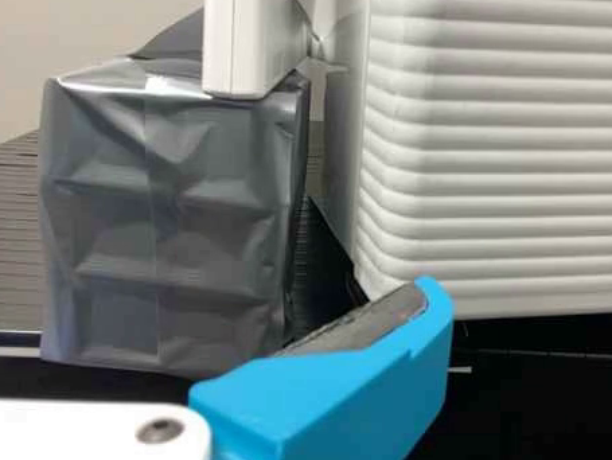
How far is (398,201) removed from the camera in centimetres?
18.6

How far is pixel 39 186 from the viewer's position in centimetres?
21.3

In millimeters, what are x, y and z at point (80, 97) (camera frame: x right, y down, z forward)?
(-73, -44, 199)

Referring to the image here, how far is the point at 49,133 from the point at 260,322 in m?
0.10

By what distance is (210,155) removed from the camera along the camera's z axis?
20.2 centimetres

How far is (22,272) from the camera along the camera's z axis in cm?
32.9

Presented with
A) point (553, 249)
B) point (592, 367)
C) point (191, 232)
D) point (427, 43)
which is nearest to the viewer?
point (427, 43)

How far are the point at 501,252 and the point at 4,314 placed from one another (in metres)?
0.23

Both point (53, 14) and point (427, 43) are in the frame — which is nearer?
point (427, 43)

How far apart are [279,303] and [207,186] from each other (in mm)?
52

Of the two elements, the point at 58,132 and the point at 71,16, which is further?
the point at 71,16

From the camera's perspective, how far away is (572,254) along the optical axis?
0.640 feet

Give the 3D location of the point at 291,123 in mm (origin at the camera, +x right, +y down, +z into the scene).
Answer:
(-5, -36, 196)

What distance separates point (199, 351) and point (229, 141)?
0.09 m

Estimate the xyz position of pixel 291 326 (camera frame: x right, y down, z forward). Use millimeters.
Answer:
(-6, 40, 243)

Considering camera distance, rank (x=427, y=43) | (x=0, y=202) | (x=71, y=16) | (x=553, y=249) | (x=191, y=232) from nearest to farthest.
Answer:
1. (x=427, y=43)
2. (x=553, y=249)
3. (x=191, y=232)
4. (x=0, y=202)
5. (x=71, y=16)

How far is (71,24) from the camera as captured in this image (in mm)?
752

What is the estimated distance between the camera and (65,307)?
0.756 ft

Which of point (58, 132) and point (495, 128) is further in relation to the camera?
point (58, 132)

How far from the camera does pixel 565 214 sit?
18.9 cm

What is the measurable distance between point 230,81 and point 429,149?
66 millimetres

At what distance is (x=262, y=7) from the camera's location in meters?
0.18

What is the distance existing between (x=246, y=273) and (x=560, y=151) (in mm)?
117
